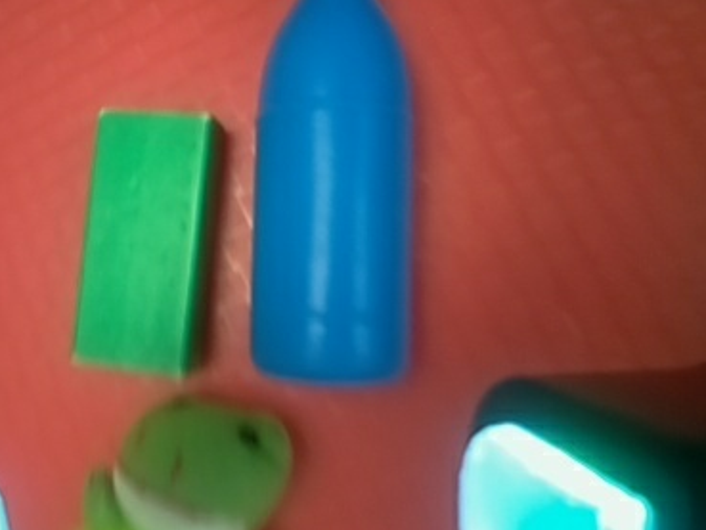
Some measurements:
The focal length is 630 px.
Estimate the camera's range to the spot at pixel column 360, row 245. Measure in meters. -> 0.124
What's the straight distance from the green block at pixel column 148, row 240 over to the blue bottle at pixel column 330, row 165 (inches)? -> 1.7
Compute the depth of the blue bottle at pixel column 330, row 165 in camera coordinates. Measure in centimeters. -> 12.4
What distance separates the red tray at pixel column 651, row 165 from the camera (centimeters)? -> 14.5
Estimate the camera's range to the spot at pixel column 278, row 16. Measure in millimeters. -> 147
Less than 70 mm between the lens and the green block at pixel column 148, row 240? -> No.
